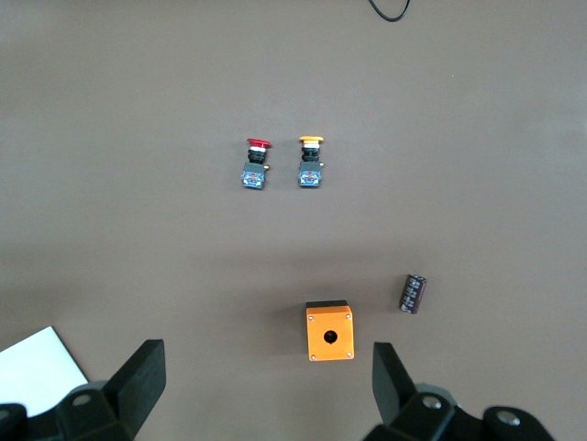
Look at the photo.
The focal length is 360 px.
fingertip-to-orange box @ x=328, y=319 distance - 41.6 centimeters
